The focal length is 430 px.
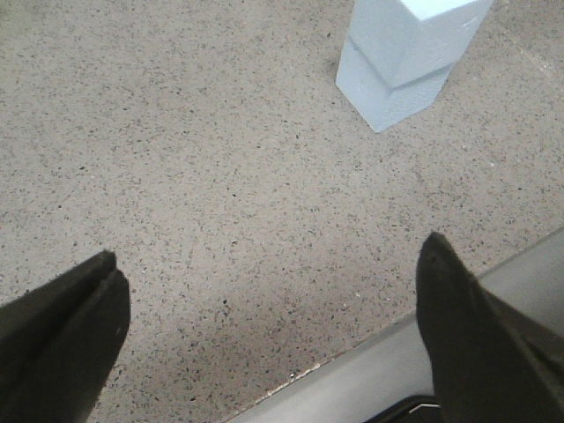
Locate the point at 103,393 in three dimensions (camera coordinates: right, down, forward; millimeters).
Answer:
(-107, 121, 261)

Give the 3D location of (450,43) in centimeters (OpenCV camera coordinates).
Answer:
(11.0, -9.7, 28.6)

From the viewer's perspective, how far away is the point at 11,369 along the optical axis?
0.062 m

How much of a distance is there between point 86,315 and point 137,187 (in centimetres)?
25.6

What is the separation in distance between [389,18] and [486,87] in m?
0.162

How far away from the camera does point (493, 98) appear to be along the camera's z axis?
0.378 m

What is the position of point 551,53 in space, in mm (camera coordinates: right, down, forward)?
(251, -129, 406)

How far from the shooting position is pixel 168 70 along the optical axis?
37.7 centimetres

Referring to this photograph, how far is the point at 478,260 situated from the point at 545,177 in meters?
0.097

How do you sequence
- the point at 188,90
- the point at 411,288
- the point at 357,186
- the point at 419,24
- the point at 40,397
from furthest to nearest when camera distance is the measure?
1. the point at 188,90
2. the point at 357,186
3. the point at 411,288
4. the point at 419,24
5. the point at 40,397

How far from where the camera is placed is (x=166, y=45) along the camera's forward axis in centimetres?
39.0

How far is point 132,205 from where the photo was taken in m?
0.318

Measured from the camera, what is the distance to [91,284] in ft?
0.278

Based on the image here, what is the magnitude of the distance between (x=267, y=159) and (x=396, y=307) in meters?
0.144

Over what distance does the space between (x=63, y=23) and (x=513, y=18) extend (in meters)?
0.427

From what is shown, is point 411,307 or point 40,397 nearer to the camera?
point 40,397

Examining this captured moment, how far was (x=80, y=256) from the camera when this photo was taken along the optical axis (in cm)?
29.8

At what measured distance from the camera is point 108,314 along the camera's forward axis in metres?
0.088

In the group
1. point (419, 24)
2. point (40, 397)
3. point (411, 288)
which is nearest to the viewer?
point (40, 397)

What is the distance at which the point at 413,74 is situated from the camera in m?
0.299

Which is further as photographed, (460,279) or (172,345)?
(172,345)

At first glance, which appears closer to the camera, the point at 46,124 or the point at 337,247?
the point at 337,247

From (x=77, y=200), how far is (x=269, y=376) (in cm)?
18.4
